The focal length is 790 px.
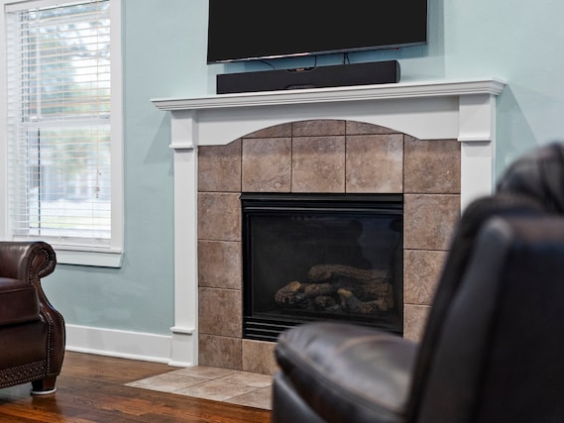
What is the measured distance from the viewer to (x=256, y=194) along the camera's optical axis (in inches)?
163

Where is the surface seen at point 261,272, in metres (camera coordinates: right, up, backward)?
(-0.11, -0.33, -4.19)

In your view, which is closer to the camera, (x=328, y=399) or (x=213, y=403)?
(x=328, y=399)

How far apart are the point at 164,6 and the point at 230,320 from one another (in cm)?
180

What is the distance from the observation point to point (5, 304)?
134 inches

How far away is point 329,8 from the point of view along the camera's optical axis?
3884 millimetres

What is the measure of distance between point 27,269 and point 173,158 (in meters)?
1.12

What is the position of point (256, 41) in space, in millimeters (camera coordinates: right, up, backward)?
(-134, 884, -4093)

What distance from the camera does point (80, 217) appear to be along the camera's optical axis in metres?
4.80

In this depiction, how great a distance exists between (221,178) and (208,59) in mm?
638

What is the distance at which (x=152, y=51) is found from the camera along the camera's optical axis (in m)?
4.48

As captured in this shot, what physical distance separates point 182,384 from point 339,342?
8.28ft

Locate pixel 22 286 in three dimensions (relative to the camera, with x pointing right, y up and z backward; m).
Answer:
(-1.15, -0.33, -3.50)

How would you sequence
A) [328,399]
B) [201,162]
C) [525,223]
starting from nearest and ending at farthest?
[525,223] < [328,399] < [201,162]

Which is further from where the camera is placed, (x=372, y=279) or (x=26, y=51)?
(x=26, y=51)

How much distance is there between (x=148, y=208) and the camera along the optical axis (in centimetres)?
452

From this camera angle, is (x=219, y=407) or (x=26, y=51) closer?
(x=219, y=407)

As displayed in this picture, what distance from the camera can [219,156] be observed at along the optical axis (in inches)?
166

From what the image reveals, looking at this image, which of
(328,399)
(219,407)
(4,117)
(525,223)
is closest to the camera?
(525,223)

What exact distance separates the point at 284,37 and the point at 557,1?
1316 mm

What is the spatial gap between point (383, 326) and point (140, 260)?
1.52m

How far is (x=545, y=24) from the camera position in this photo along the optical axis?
3.43 m

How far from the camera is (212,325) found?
14.1 feet
